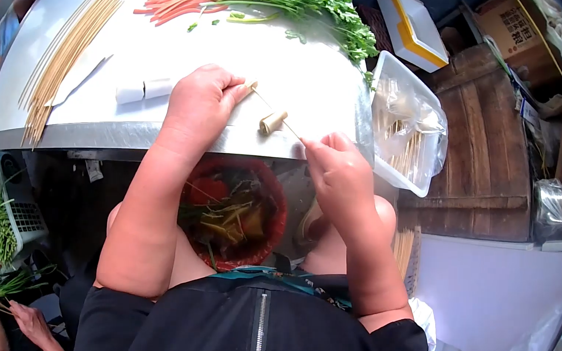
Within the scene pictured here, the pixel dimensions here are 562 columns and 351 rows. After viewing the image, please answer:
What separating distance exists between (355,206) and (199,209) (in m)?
0.388

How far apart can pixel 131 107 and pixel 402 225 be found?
42.09 inches

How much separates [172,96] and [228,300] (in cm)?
24.4

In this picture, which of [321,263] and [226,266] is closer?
[321,263]

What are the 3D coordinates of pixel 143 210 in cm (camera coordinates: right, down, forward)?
(-13.9, 3.4, 19.8)

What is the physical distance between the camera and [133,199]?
20.1cm

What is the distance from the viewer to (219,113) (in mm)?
225

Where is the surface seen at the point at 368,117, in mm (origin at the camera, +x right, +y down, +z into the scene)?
(145, -98, 351)

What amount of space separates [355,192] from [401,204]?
0.870 metres

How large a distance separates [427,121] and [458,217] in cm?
49.3

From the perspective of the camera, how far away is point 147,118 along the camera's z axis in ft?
0.844

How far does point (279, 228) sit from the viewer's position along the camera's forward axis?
0.539 meters

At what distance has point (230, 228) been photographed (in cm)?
55.5

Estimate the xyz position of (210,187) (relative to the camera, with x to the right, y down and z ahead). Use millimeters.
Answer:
(-157, 27, 495)

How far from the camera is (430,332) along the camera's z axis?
1.747 feet

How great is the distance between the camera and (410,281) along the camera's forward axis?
0.675m

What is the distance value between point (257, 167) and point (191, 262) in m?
0.277

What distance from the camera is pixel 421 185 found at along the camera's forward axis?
20.87 inches

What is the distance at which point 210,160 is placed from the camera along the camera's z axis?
51.9cm
